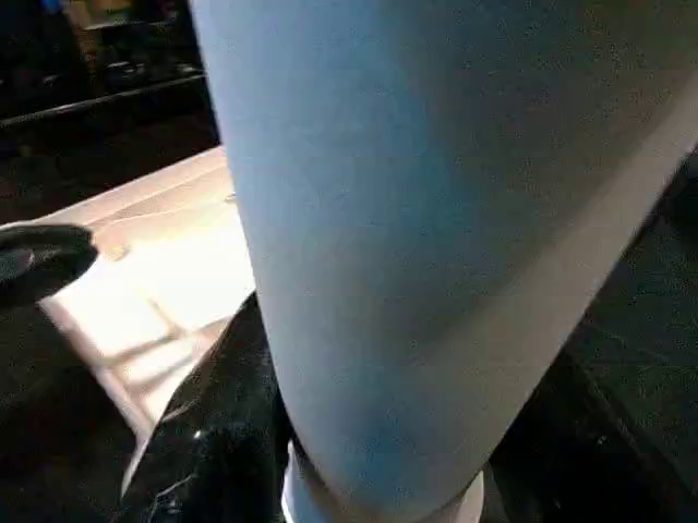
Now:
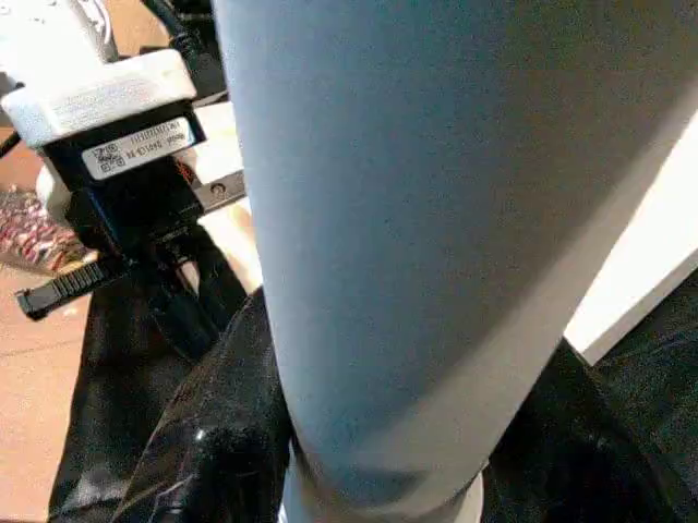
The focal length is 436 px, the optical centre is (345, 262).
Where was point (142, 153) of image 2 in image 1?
out of view
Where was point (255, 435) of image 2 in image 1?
on the gripper
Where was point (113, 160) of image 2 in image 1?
out of view
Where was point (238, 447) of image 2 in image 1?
on the gripper
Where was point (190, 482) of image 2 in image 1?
on the gripper
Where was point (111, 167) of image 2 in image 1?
out of view
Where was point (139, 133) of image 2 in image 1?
out of view
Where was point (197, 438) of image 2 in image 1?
on the gripper
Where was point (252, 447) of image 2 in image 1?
on the gripper
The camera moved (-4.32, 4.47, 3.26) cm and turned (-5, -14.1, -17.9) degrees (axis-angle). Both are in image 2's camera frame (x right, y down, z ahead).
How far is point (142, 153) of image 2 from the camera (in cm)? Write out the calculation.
Same point in image 1: out of view, so can't triangulate
Depth ≈ 17.9 cm
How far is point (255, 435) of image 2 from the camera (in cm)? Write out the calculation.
Same point in image 1: it moves with the camera, so can't triangulate
Depth ≈ 6.5 cm
